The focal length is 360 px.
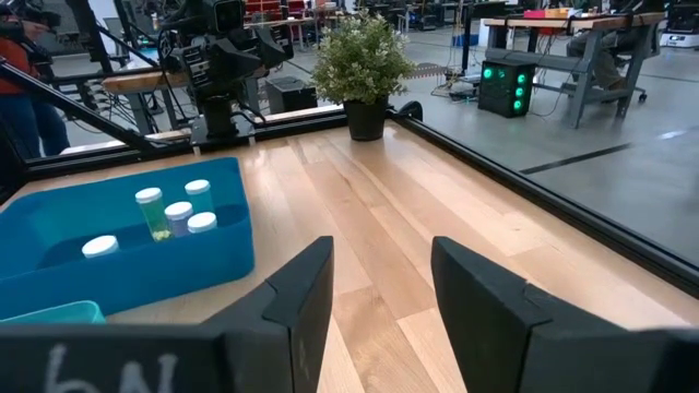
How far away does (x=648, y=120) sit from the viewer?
10.637ft

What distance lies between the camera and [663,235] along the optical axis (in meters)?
1.749

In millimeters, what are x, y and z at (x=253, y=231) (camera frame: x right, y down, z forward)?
(-122, 46, 455)

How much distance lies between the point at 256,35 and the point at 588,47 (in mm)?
3660

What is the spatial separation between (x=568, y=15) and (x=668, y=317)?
372.2cm

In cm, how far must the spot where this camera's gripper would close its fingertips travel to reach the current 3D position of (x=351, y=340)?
21.6

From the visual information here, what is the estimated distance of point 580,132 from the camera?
10.129 feet

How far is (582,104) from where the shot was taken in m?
3.274

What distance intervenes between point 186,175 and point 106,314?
20.9 centimetres

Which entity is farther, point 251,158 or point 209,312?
point 251,158

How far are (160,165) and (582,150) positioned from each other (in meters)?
3.047

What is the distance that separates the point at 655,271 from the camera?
33.6 cm

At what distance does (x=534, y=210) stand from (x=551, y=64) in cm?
358.2

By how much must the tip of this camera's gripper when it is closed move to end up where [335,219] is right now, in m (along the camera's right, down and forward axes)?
(-0.027, 0.013, 0.364)

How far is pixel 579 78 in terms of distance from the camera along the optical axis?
3.248 meters

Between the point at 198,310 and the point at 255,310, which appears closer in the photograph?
the point at 255,310

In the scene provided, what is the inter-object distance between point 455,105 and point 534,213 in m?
4.001

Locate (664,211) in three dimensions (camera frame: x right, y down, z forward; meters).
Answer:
(1.760, 0.083, 1.929)

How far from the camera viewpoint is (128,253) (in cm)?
31.2

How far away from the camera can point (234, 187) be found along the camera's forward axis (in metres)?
0.505

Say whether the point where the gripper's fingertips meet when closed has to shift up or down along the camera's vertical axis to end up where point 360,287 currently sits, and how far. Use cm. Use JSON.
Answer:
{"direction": "down", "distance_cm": 7.3}

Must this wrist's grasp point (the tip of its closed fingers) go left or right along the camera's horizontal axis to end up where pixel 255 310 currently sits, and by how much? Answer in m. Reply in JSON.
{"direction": "left", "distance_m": 0.027}

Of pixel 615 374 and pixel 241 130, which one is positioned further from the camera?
pixel 241 130

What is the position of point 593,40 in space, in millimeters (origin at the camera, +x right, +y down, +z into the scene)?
(2209, -1398, 3121)

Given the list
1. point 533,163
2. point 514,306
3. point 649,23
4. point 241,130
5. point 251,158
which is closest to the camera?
point 514,306

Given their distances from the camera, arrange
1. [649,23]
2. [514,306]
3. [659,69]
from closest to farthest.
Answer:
1. [514,306]
2. [649,23]
3. [659,69]

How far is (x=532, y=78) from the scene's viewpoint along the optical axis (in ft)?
11.159
